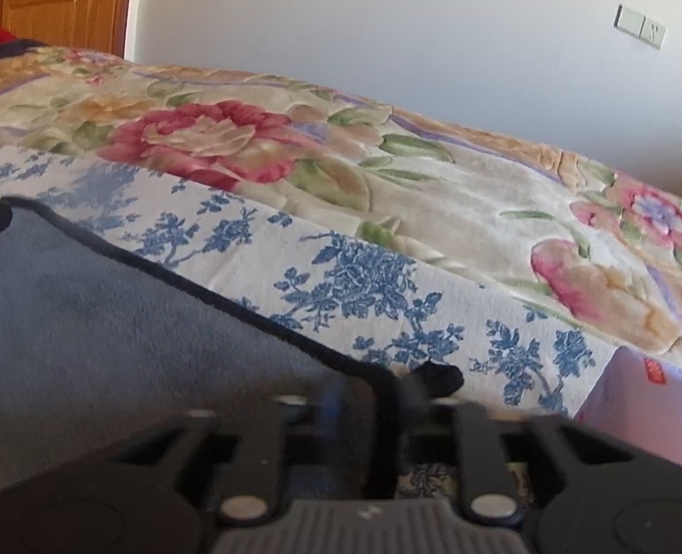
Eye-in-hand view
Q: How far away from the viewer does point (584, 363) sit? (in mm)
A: Point (584, 363) sits about 213 mm away.
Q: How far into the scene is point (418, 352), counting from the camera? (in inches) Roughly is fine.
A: Its depth is about 8 in.
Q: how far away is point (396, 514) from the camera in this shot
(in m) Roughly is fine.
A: That's 0.05 m.
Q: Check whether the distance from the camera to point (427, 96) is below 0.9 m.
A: No.
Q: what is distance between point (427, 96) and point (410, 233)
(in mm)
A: It comes to 1072 mm.
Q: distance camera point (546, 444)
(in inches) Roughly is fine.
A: Somewhere near 3 in.
